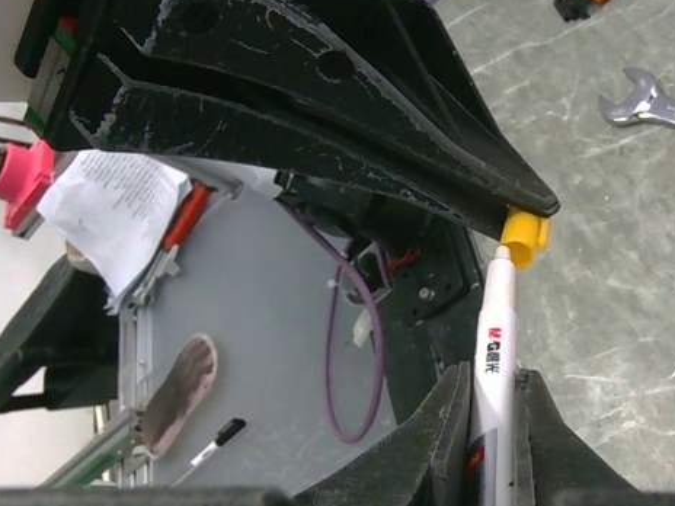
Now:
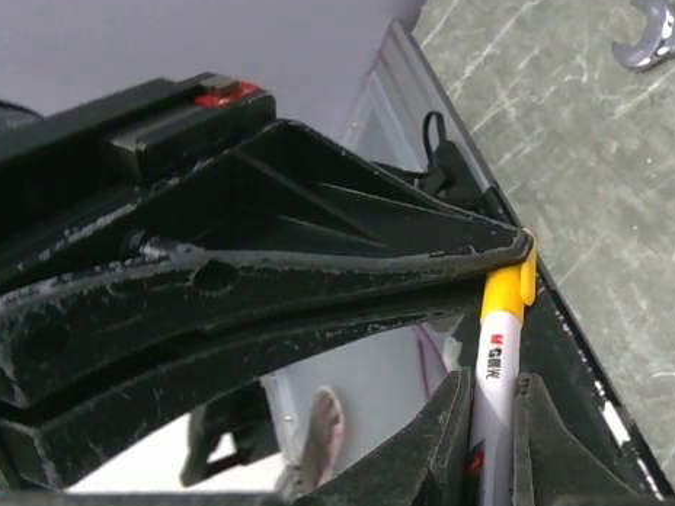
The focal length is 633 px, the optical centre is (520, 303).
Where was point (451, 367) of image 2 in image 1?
[361, 340]
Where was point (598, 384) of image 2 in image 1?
hidden
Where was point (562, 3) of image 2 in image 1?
[560, 52]
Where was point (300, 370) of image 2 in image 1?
[176, 307]
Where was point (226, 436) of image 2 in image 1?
[40, 372]
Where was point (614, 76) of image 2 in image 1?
[592, 123]
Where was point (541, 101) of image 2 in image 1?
[519, 125]
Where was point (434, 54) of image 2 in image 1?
hidden
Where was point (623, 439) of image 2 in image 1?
hidden
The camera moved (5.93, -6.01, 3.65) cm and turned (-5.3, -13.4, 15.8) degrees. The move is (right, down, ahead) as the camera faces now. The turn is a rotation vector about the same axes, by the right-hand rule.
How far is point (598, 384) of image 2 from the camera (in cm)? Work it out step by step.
Match in image 1: hidden, so can't triangulate
Depth ~ 44.0 cm
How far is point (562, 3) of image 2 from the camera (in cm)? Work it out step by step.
Match in image 1: (560, 52)
Lens distortion: small
Corrected for the turn = (560, 52) rotated by (5.3, 13.4, -15.8) degrees = (632, -50)
Disparity in x = 632 - 562 = 70 px
Pixels from centre = 632 - 520 = 112 px
Depth = (focal length * move right - pixels from centre * move ahead) / disparity = (633 * 5.93 - 112 * 3.65) / 70 = (3753.69 - 408.8) / 70 = 3344.89 / 70 = 47.8 cm
